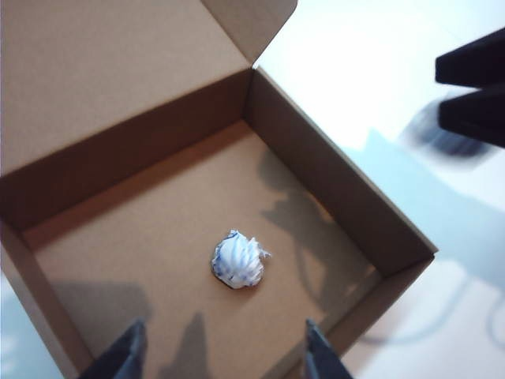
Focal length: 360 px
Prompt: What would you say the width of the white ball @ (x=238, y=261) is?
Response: About 3.6 centimetres.

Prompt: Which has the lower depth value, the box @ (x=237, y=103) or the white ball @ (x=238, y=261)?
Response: The white ball.

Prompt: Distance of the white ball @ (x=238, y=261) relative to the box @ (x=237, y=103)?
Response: About 13.6 centimetres.

